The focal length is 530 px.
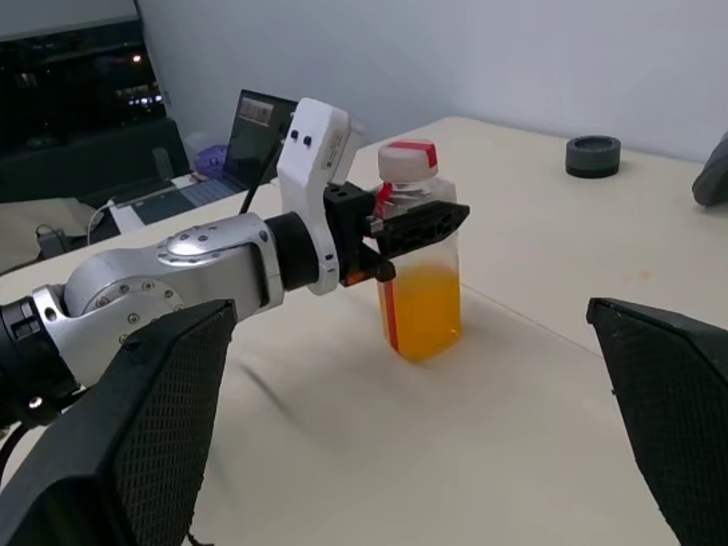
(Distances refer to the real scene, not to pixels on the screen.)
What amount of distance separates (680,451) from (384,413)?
0.291 meters

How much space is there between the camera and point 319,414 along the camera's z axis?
36.2 centimetres

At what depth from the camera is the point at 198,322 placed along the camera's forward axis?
0.277ft

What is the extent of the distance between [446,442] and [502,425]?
38 millimetres

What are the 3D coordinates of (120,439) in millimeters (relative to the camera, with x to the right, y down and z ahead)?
(-27, 19, 59)

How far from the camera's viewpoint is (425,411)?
352mm

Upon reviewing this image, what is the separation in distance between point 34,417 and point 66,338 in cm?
4.6

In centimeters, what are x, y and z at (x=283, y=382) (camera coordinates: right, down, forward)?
(-6.0, 8.2, 39.4)

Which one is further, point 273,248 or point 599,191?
point 599,191

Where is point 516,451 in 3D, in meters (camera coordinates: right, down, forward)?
(0.091, 0.107, 0.317)

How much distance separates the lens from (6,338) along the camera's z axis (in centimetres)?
24.5

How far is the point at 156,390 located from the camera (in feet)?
0.218

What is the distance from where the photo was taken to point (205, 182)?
3.706 ft

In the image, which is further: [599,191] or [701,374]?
[599,191]

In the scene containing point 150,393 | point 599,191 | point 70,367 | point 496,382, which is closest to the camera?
point 150,393

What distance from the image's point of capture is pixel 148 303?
10.28 inches

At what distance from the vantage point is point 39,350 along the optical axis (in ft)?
0.808

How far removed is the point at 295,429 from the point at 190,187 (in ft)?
2.887

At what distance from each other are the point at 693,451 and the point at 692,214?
1.770 feet

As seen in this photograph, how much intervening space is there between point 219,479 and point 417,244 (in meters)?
0.195

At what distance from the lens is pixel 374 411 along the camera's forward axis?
35.8 centimetres

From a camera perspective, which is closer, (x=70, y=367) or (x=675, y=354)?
(x=675, y=354)

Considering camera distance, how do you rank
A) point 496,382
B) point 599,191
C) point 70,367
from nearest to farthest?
1. point 70,367
2. point 496,382
3. point 599,191
